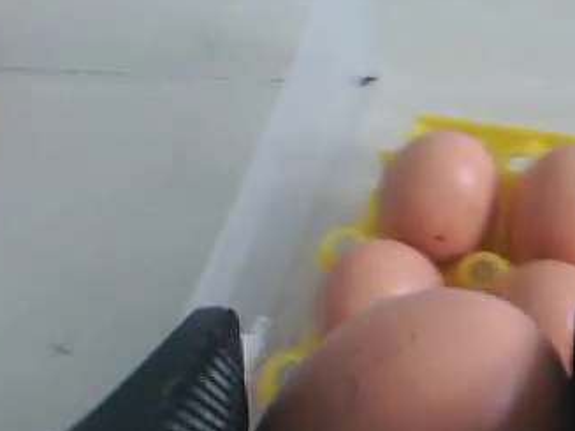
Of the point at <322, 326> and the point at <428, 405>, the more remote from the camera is the point at <322, 326>.
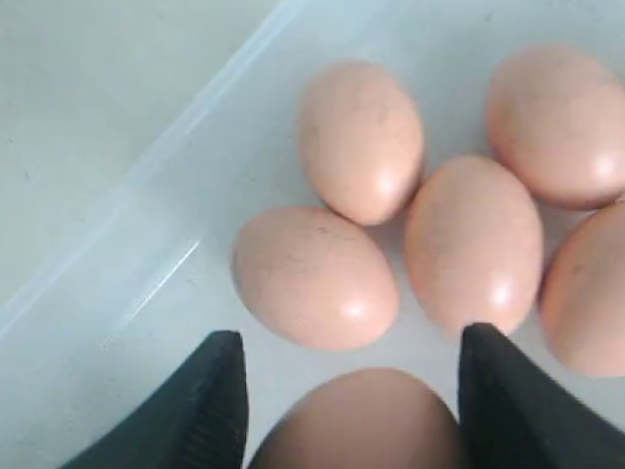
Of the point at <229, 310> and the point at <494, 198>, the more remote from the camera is the point at <229, 310>.
